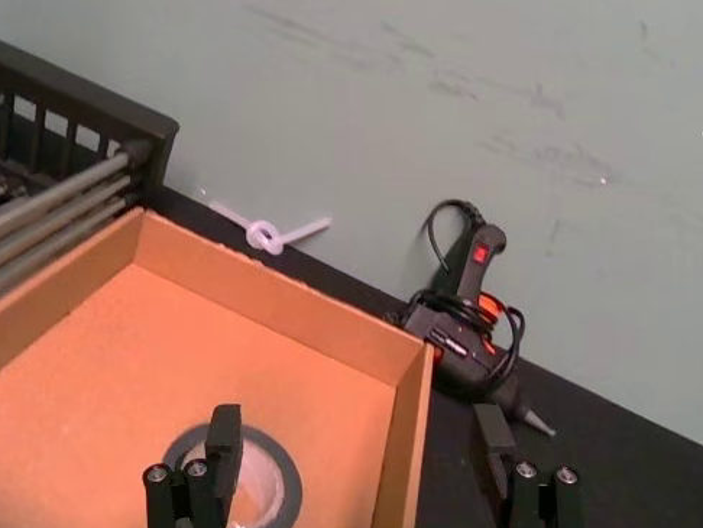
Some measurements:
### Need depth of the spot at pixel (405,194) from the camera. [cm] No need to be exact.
41 cm.

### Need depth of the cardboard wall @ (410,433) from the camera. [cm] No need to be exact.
29 cm.

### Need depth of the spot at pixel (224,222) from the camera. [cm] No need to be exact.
45 cm.

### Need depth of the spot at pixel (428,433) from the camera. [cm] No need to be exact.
34 cm.

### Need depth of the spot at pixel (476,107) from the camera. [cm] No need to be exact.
38 cm.

